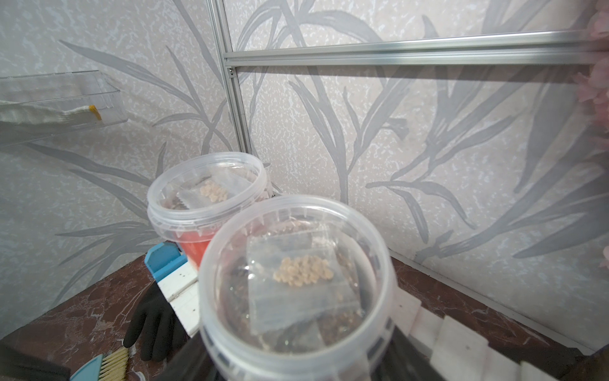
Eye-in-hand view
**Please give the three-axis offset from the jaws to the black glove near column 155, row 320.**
Left 266 mm; down 288 mm; forward 190 mm

